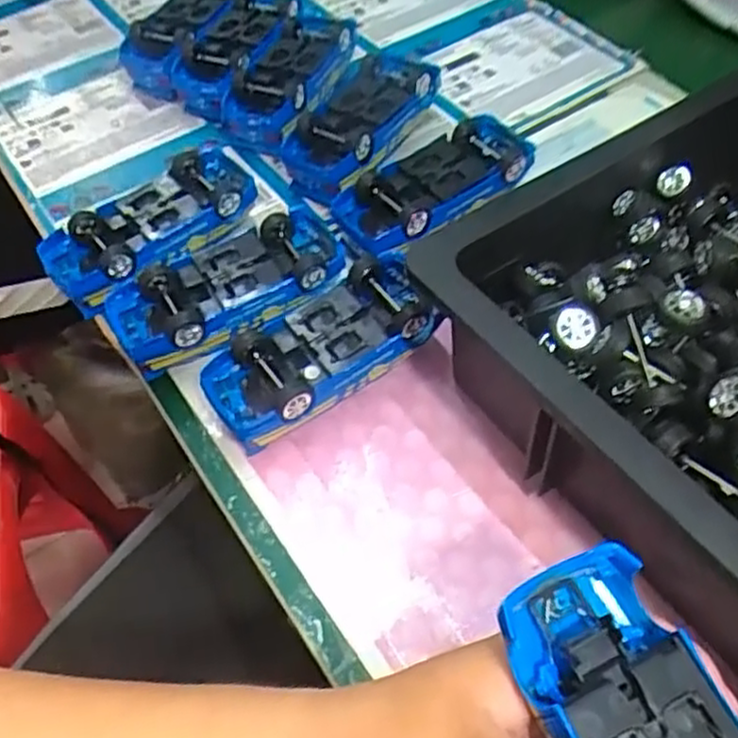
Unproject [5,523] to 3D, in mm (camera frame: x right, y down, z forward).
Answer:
(-319, 135, 649)

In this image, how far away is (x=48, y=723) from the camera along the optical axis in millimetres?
287

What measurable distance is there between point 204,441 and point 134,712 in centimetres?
14.1

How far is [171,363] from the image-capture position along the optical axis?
41.0cm

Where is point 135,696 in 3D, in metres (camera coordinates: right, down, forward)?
(-0.092, 0.129, 0.292)

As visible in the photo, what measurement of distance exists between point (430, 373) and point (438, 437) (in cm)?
4.4

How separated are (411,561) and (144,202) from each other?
0.27m

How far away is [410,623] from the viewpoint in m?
0.33

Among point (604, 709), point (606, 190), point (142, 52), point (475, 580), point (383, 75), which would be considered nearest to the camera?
point (604, 709)

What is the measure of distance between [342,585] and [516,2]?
0.62 meters

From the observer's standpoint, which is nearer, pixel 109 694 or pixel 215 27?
pixel 109 694

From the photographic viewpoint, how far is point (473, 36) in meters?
0.68

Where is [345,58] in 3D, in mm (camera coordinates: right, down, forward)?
(-19, -250, 597)

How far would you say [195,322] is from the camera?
1.278ft

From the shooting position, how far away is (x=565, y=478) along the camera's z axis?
35.4cm

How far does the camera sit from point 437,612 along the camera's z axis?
333mm

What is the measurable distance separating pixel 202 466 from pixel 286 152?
23.9cm

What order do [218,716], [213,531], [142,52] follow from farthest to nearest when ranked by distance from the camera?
[142,52]
[213,531]
[218,716]

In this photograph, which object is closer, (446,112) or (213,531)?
(213,531)

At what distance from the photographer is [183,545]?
19.20 inches

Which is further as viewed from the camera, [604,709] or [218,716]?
[218,716]

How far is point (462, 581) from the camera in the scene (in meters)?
0.34

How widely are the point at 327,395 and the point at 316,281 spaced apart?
0.250 ft
